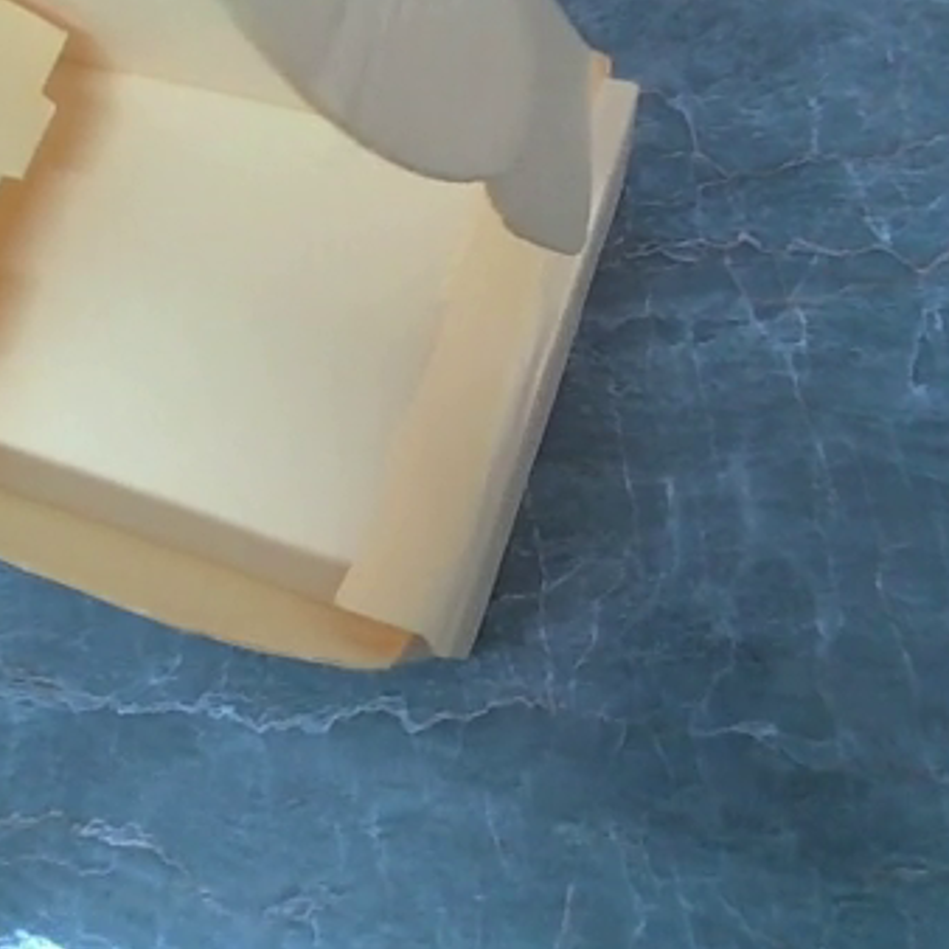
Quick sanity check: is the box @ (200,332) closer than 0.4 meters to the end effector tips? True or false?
True
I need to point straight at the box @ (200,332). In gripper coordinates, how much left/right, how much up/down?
Left: 0.050 meters, down: 0.020 meters
